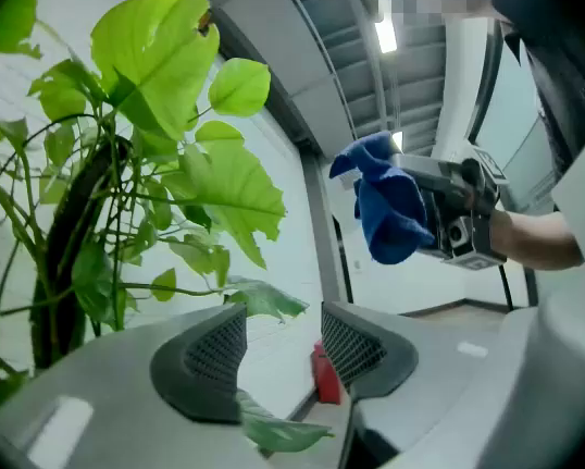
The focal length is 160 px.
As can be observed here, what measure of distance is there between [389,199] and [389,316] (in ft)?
0.359

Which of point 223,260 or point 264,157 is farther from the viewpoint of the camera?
point 264,157

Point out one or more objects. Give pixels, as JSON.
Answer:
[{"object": "leaf", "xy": [277, 430]}]

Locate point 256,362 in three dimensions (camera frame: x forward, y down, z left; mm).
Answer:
(782, 720, 193)

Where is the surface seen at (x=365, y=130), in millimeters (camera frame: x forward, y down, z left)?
(2301, -1703, -1235)

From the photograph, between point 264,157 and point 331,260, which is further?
point 331,260

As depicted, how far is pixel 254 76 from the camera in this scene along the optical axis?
19.5 cm

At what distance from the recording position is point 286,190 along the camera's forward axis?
1695 mm

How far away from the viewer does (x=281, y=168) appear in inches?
67.64

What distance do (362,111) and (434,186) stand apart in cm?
275.2

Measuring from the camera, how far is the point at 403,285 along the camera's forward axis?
2.715 m

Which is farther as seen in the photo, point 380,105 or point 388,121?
point 388,121

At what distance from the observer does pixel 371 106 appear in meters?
1.918

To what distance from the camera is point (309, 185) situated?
2293mm

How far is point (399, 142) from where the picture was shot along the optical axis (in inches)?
91.73

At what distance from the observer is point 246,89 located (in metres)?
0.223

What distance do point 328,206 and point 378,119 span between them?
1629mm

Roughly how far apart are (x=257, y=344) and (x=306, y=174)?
2.195 meters
